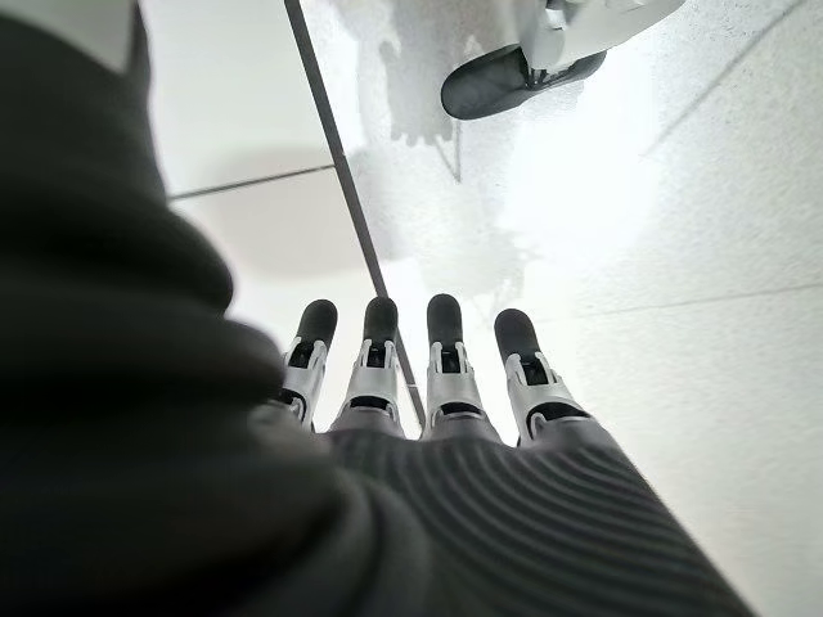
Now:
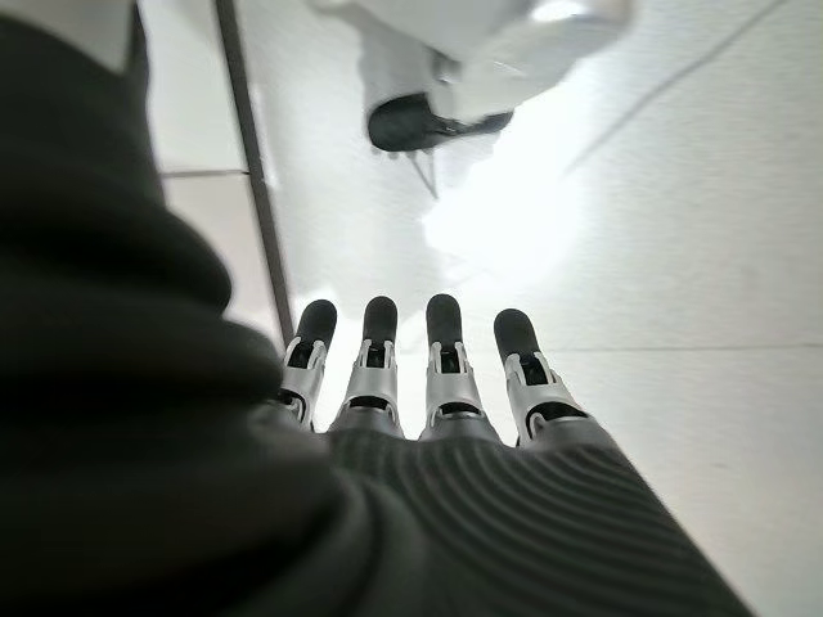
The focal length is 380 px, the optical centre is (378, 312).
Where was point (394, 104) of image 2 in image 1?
[472, 65]
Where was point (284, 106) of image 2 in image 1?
[359, 96]
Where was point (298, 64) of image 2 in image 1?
[369, 52]
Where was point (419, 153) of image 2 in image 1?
[502, 115]
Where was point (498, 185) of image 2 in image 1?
[592, 134]
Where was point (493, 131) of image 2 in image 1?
[581, 78]
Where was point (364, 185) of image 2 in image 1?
[446, 160]
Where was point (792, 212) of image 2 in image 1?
out of view
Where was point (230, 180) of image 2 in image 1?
[324, 176]
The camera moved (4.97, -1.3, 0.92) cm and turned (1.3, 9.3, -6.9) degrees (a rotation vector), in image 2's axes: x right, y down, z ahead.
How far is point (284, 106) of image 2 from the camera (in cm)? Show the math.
Same point in image 1: (359, 96)
Lens distortion: small
Corrected for the turn = (359, 96) rotated by (-1.3, -9.3, 6.9) degrees = (323, 100)
Parallax in x = 323 - 284 = 39 px
Pixels from centre = 323 - 378 = -55 px
Depth = (focal length · move right - pixels from centre · move ahead) / parallax = (380 · 4.97 - (-55) · 0.92) / 39 = (1888.6 - (-50.6)) / 39 = 1939.2 / 39 = 49.7 cm
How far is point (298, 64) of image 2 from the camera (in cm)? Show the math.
Same point in image 1: (369, 52)
Lens distortion: small
Corrected for the turn = (369, 52) rotated by (-1.3, -9.3, 6.9) degrees = (338, 59)
Parallax in x = 338 - 298 = 40 px
Pixels from centre = 338 - 378 = -40 px
Depth = (focal length · move right - pixels from centre · move ahead) / parallax = (380 · 4.97 - (-40) · 0.92) / 40 = (1888.6 - (-36.8)) / 40 = 1925.4 / 40 = 48.1 cm
